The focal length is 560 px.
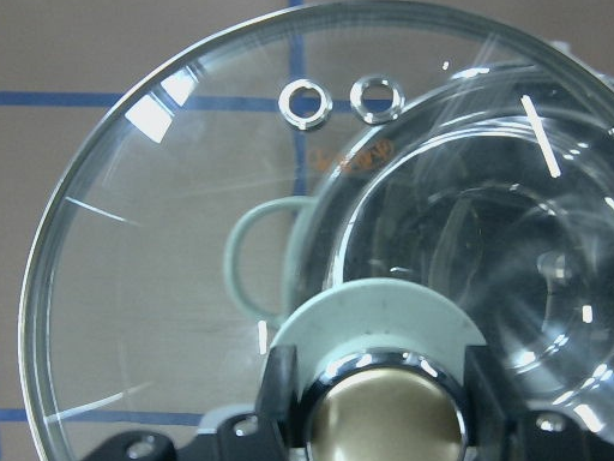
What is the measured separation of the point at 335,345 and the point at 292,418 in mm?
26

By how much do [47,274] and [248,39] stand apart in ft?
0.36

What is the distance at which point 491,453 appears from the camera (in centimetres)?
12.2

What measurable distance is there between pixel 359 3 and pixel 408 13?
1.8 cm

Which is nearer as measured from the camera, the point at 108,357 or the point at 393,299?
the point at 393,299

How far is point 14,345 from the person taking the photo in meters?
0.42

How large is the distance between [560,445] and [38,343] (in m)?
0.17

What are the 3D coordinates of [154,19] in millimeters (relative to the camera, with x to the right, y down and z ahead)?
(-107, -147, 400)

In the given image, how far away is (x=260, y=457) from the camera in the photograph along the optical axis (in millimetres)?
99

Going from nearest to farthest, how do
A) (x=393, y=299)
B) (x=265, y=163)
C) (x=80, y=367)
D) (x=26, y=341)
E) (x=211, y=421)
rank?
(x=211, y=421) < (x=393, y=299) < (x=26, y=341) < (x=265, y=163) < (x=80, y=367)

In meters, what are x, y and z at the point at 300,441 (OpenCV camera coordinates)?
(-0.002, 0.052, 0.136)

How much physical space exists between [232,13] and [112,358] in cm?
26.4

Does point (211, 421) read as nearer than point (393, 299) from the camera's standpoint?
Yes

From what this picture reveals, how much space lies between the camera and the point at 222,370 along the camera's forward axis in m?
0.42

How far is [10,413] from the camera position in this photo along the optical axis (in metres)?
0.42

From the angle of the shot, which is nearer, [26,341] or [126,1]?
[26,341]

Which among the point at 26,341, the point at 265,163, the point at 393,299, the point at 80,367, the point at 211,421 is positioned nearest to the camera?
the point at 211,421

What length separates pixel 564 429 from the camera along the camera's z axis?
10.2cm

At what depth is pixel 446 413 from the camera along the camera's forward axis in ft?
0.43

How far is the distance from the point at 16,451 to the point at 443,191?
1.251 ft

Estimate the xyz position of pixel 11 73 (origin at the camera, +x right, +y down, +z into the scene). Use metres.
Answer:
(-0.208, -0.110, 0.406)

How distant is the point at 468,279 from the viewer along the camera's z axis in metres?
0.23

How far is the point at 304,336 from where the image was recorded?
152mm
